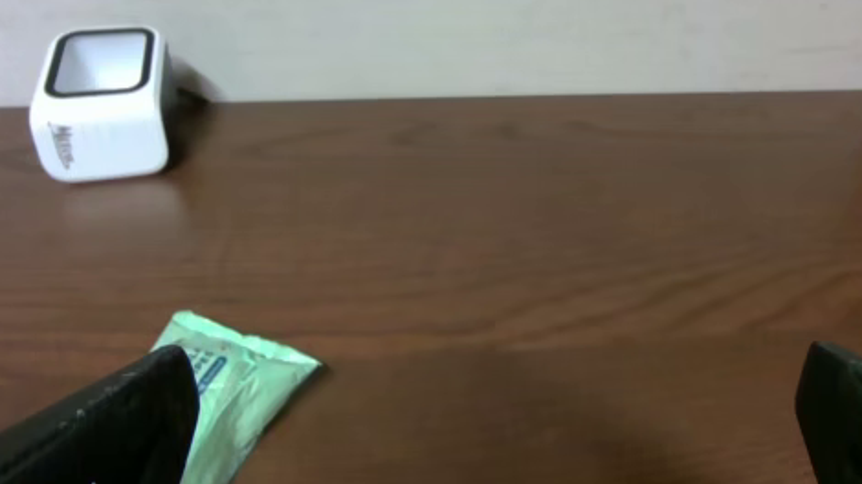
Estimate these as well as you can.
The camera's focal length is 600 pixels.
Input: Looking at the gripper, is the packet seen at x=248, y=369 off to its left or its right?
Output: Relative to the gripper, the packet seen at x=248, y=369 is on the left.
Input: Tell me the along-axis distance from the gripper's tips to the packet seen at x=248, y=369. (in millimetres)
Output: Projected onto the approach axis, the distance from the fingertips to the packet seen at x=248, y=369 comes to 138 millimetres.
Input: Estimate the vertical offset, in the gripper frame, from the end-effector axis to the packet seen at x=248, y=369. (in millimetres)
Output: The TCP, moving up or down in the tool frame to center on the packet seen at x=248, y=369, needs to go 117 millimetres down.
